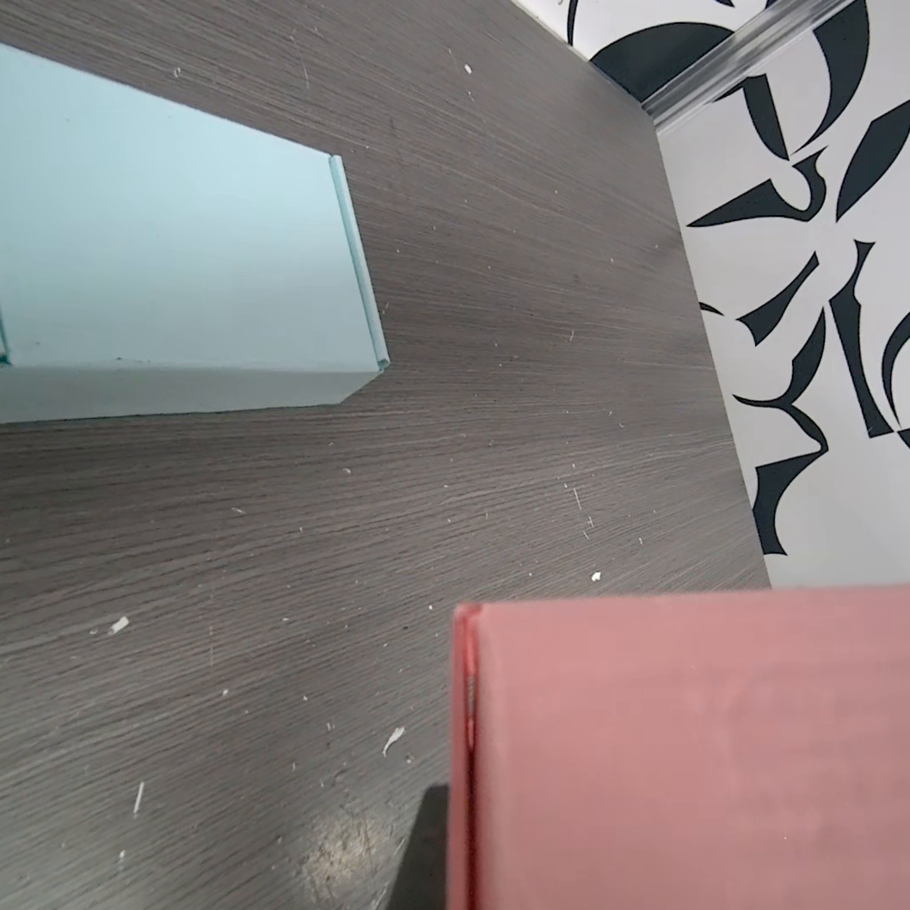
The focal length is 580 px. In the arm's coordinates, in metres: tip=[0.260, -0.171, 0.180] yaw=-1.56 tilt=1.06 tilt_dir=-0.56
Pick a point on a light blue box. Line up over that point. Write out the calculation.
Light blue box: pixel (150, 238)
Spot straight below the gripper: (466, 826)
Error right in the image ≈ -0.041 m
Error up in the image ≈ 0.167 m
Image right, in the arm's axes = (cos(yaw), sin(yaw)) = (cos(-1.56), sin(-1.56)) = (0.011, -1.000)
Image up, in the arm's axes = (-sin(yaw), cos(yaw)) = (1.000, 0.011)
Move = error right * image right + error up * image up = -0.041 * (0.011, -1.000) + 0.167 * (1.000, 0.011) = (0.167, 0.043) m
Target = tip + move = (0.260, -0.171) + (0.167, 0.043) = (0.427, -0.128) m
Length of the move = sqrt(0.167^2 + 0.043^2) = 0.172 m
Already lined up (within 0.02 m)? 0.172 >= 0.02, so no
